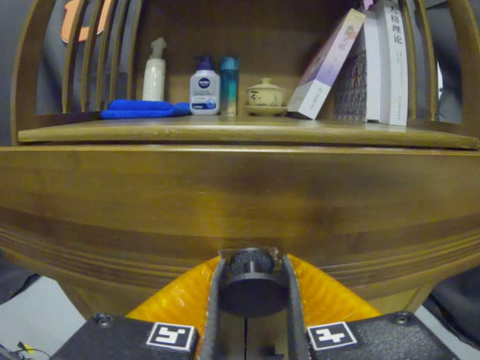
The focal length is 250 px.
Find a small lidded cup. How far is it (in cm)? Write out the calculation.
Location: (265, 93)
Edges: (247, 96), (285, 96)
Size in pixels = 285 - 247 = 38 px
Real size ≈ 7.2 cm
Depth = focal length * real size / size in pixels = 250 * 7.2 / 38 = 47.4 cm
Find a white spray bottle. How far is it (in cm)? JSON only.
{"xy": [154, 70], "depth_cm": 44.8}
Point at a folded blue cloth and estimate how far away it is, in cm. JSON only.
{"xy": [142, 108], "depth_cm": 37.5}
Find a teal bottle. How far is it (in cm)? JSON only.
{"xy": [229, 84], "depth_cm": 49.3}
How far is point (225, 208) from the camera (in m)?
0.133
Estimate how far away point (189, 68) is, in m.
0.498
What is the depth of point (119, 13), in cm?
35.0
